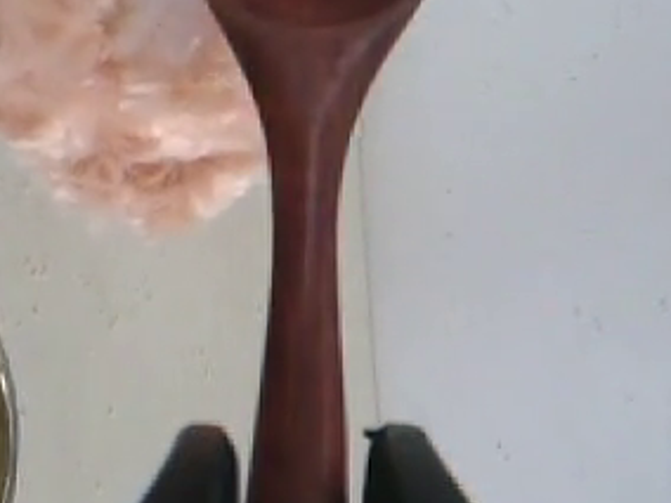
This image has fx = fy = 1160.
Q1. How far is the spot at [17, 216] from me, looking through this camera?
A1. About 15.9in

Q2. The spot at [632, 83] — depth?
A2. About 18.5in

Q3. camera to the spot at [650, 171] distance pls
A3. About 18.5in

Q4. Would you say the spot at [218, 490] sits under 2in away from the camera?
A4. Nope

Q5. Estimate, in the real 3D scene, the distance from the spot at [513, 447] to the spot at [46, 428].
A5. About 8.5in

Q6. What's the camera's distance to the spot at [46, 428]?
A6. About 16.3in

